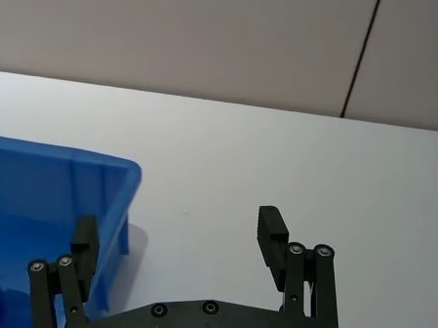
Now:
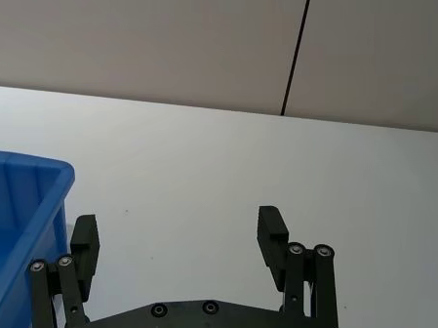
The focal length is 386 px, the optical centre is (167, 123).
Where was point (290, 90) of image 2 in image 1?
[352, 92]
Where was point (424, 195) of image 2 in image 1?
out of view
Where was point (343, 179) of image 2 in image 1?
[415, 190]
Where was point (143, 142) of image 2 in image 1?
[199, 141]
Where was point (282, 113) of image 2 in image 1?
[342, 115]
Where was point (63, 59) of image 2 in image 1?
[116, 52]
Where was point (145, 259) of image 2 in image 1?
[209, 265]
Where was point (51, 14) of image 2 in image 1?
[107, 6]
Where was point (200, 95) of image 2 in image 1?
[255, 94]
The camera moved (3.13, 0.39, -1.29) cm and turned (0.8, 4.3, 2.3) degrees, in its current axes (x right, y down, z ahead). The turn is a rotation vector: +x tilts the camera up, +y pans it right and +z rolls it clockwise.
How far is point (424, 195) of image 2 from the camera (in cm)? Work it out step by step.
In image 1: out of view, so can't triangulate
Estimated depth ≈ 38.9 cm
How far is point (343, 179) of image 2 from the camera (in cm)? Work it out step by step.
In image 1: (415, 190)
Lens distortion: small
Without the rotation = (415, 190) rotated by (-0.8, -4.3, -2.3) degrees = (379, 183)
Disparity in x = 379 − 343 = 36 px
Pixels from centre = 379 − 167 = 212 px
Depth = (focal length × move right − pixels from centre × move ahead) ÷ disparity = (386 × 3.13 − 212 × (-1.29)) ÷ 36 = (1208.18 − (-273.48)) ÷ 36 = 1481.66 ÷ 36 = 41.2 cm
